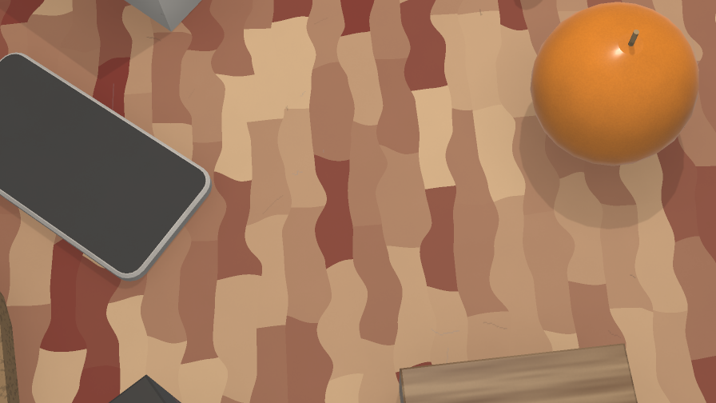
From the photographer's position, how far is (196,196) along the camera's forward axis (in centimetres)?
46.5

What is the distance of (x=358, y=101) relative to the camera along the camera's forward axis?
1.614 ft

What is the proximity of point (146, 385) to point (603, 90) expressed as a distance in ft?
0.78

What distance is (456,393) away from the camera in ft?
1.24

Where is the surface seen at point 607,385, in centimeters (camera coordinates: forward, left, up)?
(37.8, -10.5, -7.7)

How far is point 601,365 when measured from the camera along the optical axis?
0.38 m

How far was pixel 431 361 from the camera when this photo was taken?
17.17 inches

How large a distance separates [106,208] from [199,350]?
0.09 metres

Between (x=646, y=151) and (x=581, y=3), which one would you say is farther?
(x=581, y=3)

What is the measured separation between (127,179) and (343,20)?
0.15 metres

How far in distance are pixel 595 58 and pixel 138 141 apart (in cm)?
23.7

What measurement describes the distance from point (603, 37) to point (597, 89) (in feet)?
0.08

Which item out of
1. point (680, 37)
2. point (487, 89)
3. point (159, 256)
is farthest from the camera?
point (487, 89)

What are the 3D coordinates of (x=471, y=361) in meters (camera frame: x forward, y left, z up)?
(0.384, -0.048, -0.068)

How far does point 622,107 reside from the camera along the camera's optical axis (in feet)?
1.35

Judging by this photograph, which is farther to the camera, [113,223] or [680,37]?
[113,223]

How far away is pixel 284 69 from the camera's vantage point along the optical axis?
1.646ft

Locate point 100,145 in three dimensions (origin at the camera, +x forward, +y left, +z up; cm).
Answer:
(47.8, 13.7, 2.9)

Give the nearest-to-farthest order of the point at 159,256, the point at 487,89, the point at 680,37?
the point at 680,37
the point at 159,256
the point at 487,89

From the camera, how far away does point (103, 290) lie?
1.496ft

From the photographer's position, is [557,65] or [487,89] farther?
[487,89]

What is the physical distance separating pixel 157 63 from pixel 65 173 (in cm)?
8.2

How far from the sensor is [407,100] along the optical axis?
49.1cm
